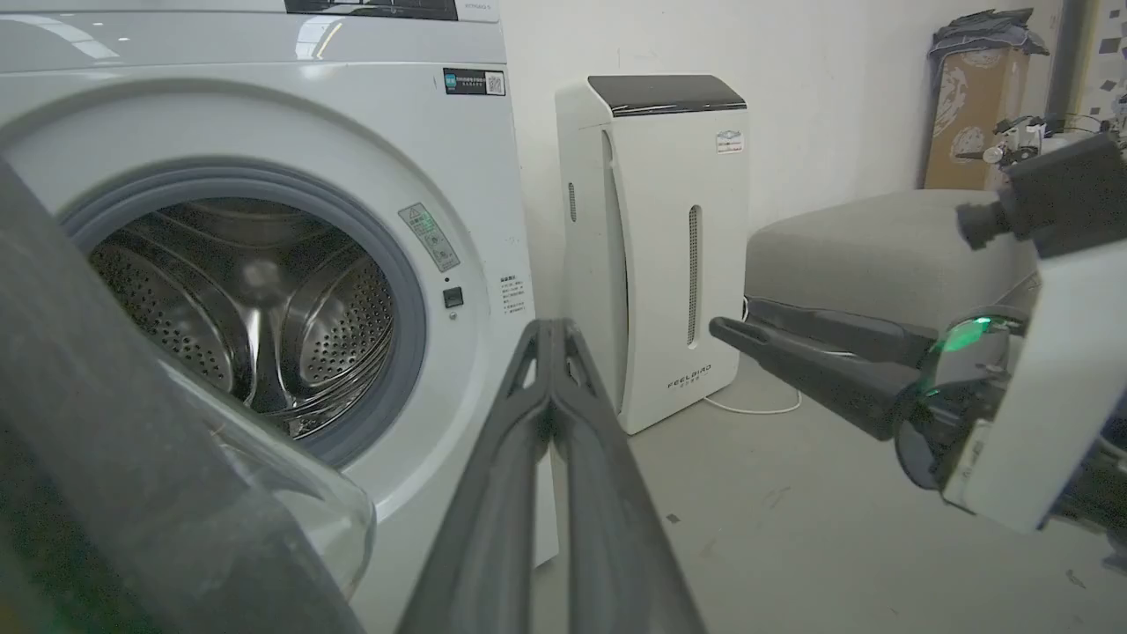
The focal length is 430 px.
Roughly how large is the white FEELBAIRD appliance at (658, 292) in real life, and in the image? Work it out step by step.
True size ≈ 73.1 cm
Edge pixels: (650, 76), (664, 417)
Apparent size = √((664 - 650)² + (417 - 76)²) = 341 px
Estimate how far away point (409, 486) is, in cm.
51.2
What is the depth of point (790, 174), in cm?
152.8
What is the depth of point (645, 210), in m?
0.800
